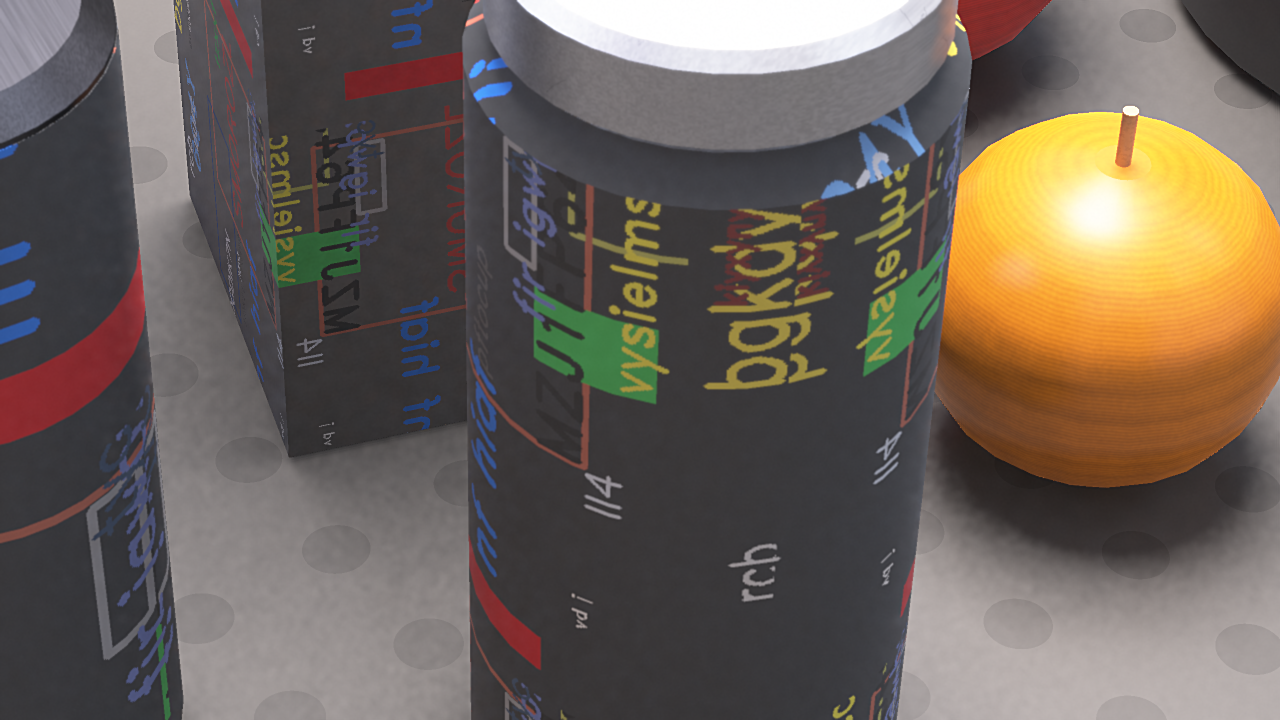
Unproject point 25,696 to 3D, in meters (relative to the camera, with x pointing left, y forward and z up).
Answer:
(0.085, 0.458, -0.046)

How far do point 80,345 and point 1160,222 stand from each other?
174mm

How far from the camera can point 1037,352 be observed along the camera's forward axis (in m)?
0.511

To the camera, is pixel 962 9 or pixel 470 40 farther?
pixel 962 9

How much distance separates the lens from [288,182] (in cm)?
50.8

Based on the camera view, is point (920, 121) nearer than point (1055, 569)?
Yes

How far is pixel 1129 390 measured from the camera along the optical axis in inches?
20.11

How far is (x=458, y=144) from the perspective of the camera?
51.4cm

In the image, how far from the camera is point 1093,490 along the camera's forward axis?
546mm

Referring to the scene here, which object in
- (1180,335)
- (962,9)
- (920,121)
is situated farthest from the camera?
(962,9)

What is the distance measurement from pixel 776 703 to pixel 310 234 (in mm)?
116

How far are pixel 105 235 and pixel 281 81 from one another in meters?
0.078

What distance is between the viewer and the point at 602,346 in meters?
0.409

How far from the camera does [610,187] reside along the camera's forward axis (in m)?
0.392

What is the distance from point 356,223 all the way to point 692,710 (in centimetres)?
11.0

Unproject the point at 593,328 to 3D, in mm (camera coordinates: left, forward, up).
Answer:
(6, 407, 4)

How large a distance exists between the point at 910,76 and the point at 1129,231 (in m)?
0.125

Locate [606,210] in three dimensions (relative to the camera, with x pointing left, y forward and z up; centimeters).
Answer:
(0.4, 39.4, 1.8)

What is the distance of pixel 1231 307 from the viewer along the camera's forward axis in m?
0.512

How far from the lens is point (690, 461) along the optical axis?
0.417 meters

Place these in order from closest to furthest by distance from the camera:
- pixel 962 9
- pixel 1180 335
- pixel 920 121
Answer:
pixel 920 121, pixel 1180 335, pixel 962 9

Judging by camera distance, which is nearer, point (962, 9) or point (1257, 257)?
point (1257, 257)

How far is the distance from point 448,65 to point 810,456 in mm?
112
